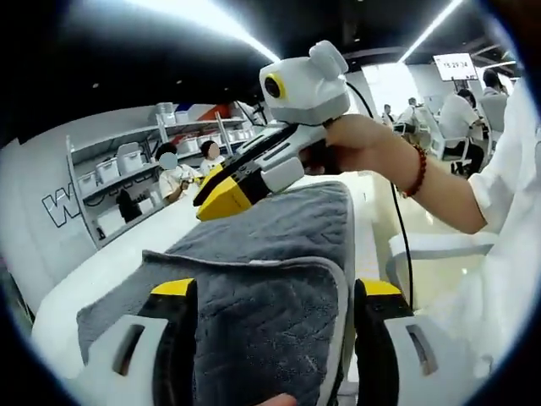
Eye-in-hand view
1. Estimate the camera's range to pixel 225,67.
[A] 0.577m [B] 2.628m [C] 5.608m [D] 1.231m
[B] 2.628m
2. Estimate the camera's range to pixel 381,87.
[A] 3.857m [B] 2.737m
[A] 3.857m
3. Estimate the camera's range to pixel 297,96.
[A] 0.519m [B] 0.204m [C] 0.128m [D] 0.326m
[C] 0.128m
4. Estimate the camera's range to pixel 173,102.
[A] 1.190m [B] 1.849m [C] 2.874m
[C] 2.874m
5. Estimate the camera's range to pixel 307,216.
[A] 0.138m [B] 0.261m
[B] 0.261m
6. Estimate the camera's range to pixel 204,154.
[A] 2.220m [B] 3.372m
[A] 2.220m
